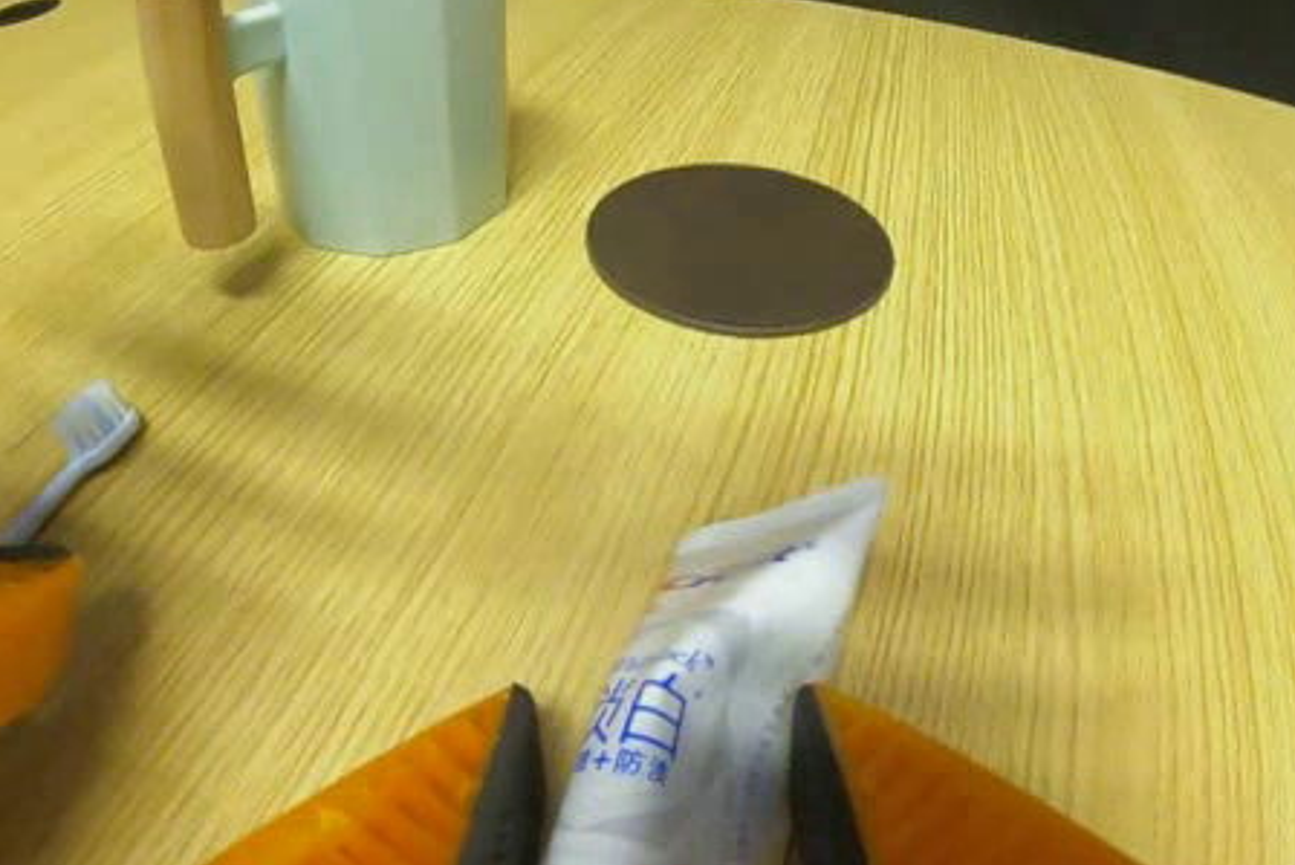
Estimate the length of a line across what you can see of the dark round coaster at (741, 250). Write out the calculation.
Actual size: about 8.9 cm
Opposite edges: (585, 238), (893, 264)
Apparent size = sqrt((893 - 585)^2 + (264 - 238)^2) = 309 px
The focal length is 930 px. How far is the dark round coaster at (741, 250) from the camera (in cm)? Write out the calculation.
Depth = focal length * actual size / apparent size = 930 * 8.9 / 309 = 26.8 cm
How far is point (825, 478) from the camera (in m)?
0.193
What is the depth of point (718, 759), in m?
0.122
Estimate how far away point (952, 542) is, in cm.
17.9
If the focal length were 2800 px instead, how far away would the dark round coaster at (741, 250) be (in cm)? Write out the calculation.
Depth = focal length * actual size / apparent size = 2800 * 8.9 / 309 = 80.6 cm
